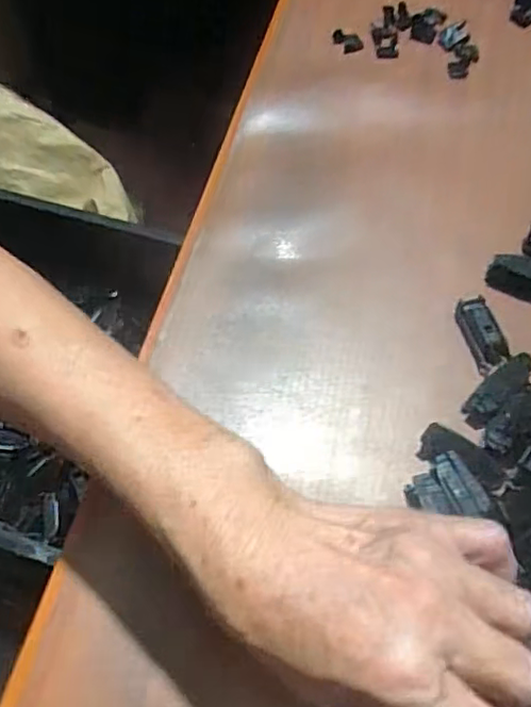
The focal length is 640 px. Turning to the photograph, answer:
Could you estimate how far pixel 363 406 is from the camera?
0.38m

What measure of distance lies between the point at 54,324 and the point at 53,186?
0.87 metres

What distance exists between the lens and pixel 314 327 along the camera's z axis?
0.41 meters

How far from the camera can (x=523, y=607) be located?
9.09 inches

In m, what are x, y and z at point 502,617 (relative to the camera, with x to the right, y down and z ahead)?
(0.086, 0.095, 0.229)

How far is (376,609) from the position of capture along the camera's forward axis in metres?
0.21

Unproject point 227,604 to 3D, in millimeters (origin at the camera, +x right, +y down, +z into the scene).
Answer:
(-14, 89, 225)

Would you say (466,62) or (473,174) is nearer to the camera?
(473,174)

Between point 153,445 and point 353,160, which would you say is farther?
point 353,160

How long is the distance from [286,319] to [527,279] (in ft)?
0.52

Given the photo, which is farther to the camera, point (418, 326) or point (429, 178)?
point (429, 178)

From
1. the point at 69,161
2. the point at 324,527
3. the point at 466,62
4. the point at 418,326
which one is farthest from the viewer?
the point at 69,161

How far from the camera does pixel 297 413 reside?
0.38m

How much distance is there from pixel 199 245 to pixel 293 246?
6.4 cm

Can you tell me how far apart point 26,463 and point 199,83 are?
0.83 metres

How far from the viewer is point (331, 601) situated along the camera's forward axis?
0.22 m

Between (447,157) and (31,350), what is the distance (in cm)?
35.7

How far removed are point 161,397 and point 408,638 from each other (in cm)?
13.0

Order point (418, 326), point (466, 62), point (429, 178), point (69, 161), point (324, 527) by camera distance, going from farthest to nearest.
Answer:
point (69, 161), point (466, 62), point (429, 178), point (418, 326), point (324, 527)

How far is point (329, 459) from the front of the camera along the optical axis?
0.36 m

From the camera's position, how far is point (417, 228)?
1.478 ft

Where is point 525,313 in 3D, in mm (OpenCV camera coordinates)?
(167, -26, 415)

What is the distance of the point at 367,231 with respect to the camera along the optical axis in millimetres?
447
